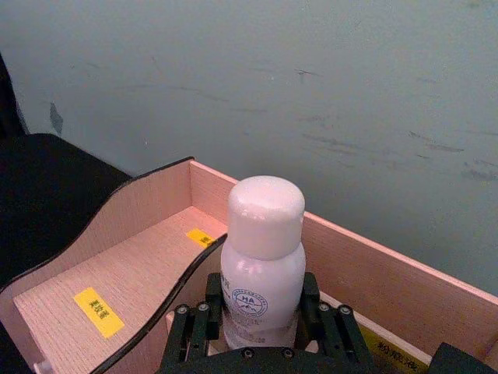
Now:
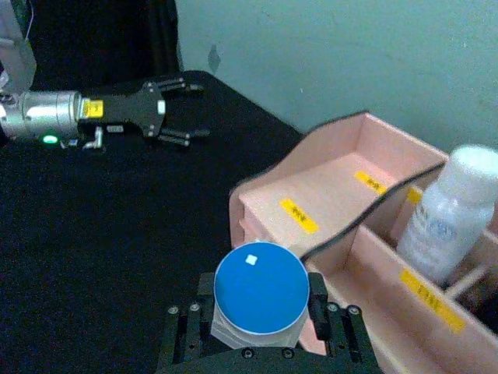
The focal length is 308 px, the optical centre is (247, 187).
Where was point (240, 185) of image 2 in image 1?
[13, 284]
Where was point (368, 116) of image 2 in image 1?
[192, 163]
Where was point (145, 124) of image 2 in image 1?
out of view
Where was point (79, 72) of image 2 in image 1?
out of view
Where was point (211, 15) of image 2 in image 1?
[41, 70]
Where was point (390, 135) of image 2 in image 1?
[216, 182]
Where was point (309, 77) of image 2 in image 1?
[149, 128]
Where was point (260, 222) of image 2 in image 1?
[35, 337]
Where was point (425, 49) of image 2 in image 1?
[242, 86]
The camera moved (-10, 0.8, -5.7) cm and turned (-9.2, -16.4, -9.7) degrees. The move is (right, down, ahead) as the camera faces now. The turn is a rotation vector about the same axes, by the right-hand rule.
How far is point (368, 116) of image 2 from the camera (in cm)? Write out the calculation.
In image 1: (192, 163)
Lens distortion: small
With the camera's turn undone = (192, 163) rotated by (9.2, 16.4, 9.7) degrees = (290, 111)
Disparity in x = 290 − 368 = -78 px
Pixels from centre = 290 − 247 = 43 px
Depth = (focal length × move right − pixels from centre × move ahead) ÷ disparity = (308 × (-10) − 43 × (-5.7)) ÷ (-78) = (-3080 − (-245.1)) ÷ (-78) = -2834.9 ÷ (-78) = 36.3 cm
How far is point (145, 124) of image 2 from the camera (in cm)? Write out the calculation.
In image 1: out of view, so can't triangulate
Depth ≈ 35.6 cm
